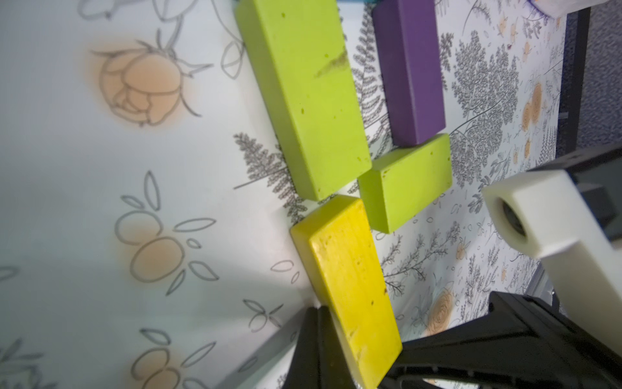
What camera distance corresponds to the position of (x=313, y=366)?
0.065 m

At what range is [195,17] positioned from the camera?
61 mm

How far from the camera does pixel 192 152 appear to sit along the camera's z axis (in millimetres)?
64

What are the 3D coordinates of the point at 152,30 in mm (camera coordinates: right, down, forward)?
(-42, -39, 57)

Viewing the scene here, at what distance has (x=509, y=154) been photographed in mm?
231

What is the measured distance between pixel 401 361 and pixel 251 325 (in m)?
0.089

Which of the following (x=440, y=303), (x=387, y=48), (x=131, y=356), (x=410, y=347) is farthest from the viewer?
(x=440, y=303)

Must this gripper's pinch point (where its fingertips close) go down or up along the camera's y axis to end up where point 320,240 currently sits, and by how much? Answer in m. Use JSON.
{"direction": "up", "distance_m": 0.035}

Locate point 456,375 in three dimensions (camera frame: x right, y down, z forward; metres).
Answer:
(0.072, 0.086, 0.110)

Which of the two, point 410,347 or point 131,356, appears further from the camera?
point 410,347

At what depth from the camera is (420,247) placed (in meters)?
0.146

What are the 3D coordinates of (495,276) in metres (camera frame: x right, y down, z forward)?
(0.205, 0.088, 0.247)

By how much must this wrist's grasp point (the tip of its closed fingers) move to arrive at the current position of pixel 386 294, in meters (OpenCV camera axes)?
(0.034, -0.006, 0.008)

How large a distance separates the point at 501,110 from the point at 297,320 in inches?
9.77

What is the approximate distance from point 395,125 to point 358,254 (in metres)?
0.064

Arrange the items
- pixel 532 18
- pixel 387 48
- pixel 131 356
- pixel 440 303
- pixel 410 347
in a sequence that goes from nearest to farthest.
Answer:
1. pixel 131 356
2. pixel 387 48
3. pixel 410 347
4. pixel 440 303
5. pixel 532 18

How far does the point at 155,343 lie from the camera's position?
0.210 feet

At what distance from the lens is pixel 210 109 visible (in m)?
0.066

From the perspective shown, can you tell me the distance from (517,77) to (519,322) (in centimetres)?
22.4

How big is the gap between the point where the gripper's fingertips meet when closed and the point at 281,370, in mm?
23

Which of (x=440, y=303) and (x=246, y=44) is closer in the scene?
(x=246, y=44)

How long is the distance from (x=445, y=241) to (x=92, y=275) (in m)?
0.192

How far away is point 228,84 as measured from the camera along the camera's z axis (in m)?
0.068

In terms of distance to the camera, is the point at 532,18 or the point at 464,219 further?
the point at 532,18

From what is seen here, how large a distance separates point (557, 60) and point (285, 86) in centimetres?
45.2

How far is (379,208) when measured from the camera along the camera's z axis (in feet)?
0.326

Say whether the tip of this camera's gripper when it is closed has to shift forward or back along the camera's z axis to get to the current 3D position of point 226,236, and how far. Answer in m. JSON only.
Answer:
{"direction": "back", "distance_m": 0.023}
